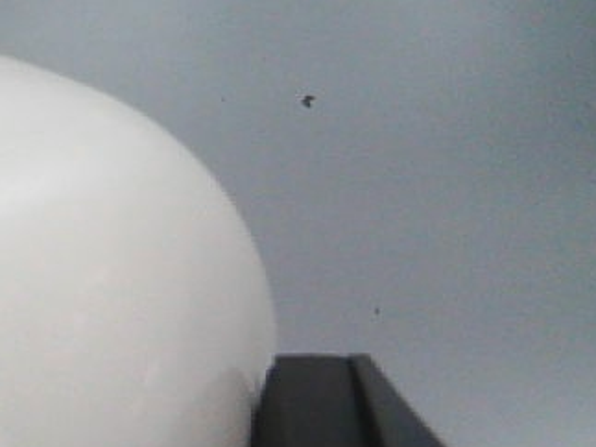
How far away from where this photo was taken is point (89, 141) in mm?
107

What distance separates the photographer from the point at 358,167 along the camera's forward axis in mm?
1374

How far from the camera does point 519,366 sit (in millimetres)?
1192

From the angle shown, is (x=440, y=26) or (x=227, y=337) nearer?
(x=227, y=337)

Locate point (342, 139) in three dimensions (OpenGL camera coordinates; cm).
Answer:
(6.8, 12.9, -140.4)

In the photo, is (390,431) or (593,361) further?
(593,361)

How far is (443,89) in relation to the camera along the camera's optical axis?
57.62 inches

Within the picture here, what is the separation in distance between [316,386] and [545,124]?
1.373 meters

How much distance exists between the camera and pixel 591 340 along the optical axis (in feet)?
3.986

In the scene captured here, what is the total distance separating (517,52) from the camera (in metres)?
1.511

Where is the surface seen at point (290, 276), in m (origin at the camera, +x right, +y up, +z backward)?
(-0.011, -0.072, -1.264)

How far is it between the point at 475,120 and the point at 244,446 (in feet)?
4.469

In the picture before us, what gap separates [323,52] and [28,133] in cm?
124.5

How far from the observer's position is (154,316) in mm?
95

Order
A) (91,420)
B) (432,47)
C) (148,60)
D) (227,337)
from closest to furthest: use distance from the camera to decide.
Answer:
(91,420), (227,337), (148,60), (432,47)

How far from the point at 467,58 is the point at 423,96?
114 millimetres

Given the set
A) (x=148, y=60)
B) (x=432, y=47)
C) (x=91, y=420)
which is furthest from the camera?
(x=432, y=47)

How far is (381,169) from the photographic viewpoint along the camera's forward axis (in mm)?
1372

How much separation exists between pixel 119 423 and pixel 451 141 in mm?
1352

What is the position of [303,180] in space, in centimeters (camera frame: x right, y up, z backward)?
(0.8, 6.5, -136.0)

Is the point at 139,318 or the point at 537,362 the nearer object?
the point at 139,318

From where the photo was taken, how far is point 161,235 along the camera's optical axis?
0.342 ft

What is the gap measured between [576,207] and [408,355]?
1.126 ft
